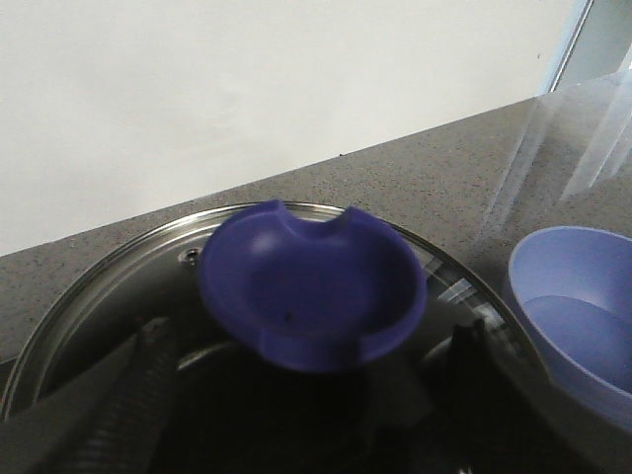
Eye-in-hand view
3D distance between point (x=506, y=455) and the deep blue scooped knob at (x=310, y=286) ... 2.6 in
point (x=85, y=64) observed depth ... 12.9 in
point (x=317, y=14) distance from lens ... 16.3 in
